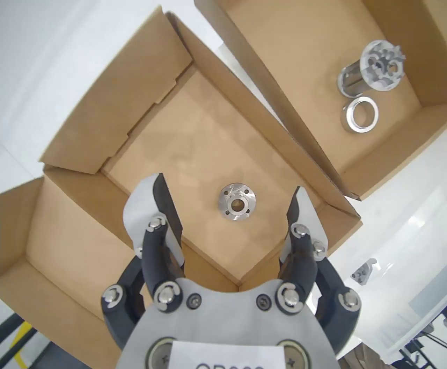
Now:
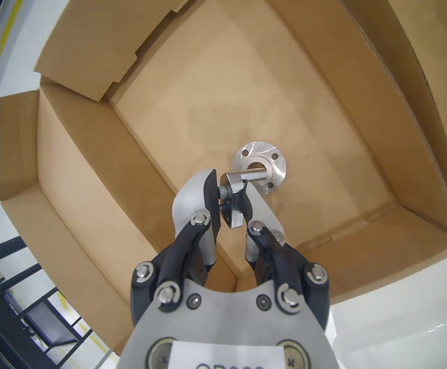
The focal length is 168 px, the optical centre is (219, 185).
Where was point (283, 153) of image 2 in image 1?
[250, 189]
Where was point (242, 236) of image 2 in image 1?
[234, 253]
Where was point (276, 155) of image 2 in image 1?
[247, 190]
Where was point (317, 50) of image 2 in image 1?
[258, 122]
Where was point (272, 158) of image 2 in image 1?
[245, 193]
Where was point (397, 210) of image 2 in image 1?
[327, 208]
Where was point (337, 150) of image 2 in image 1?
[282, 180]
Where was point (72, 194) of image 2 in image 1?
[75, 259]
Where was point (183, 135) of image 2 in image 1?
[174, 188]
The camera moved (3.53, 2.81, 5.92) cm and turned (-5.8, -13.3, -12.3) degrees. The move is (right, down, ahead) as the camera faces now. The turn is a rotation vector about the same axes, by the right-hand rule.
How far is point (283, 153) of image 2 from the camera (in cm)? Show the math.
In image 1: (250, 189)
Lens distortion: small
Corrected for the turn = (250, 189) rotated by (5.8, 13.3, 12.3) degrees = (293, 183)
Disparity in y = 183 − 153 = 30 px
Pixels from centre = 183 − 185 = -2 px
Depth = (focal length × move down − pixels from centre × move ahead) ÷ disparity = (168 × 2.81 − (-2) × 5.92) ÷ 30 = (472.08 − (-11.84)) ÷ 30 = 483.92 ÷ 30 = 16.1 cm
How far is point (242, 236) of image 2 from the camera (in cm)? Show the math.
In image 1: (234, 253)
Lens distortion: small
Corrected for the turn = (234, 253) rotated by (5.8, 13.3, 12.3) degrees = (260, 242)
Disparity in x = 260 − 242 = 18 px
Pixels from centre = 260 − 219 = 41 px
Depth = (focal length × move right − pixels from centre × move ahead) ÷ disparity = (168 × 3.53 − 41 × 5.92) ÷ 18 = (593.04 − 242.72) ÷ 18 = 350.32 ÷ 18 = 19.5 cm
